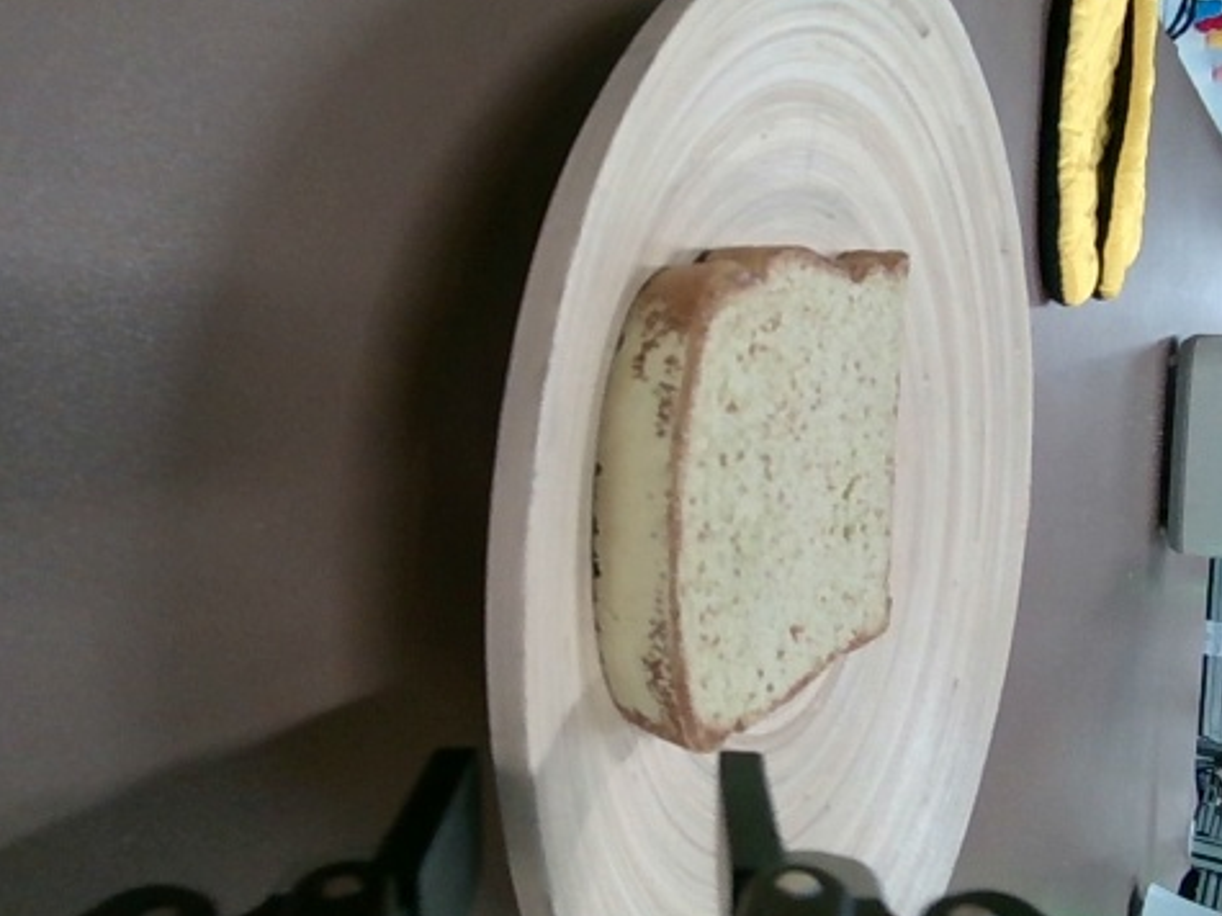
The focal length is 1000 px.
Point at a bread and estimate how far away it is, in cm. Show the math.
Position in the image: (744, 467)
Edge pixels: (732, 731), (757, 250)
Apparent size = √((757 − 732)² + (731 − 250)²) = 482 px
Actual size ≈ 10.3 cm
Depth = focal length × actual size / apparent size = 1000 × 10.3 / 482 = 21.4 cm
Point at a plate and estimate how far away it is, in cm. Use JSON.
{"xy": [796, 101], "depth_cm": 24.4}
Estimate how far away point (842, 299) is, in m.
0.25
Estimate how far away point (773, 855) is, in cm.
12.6
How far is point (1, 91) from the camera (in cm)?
12.7
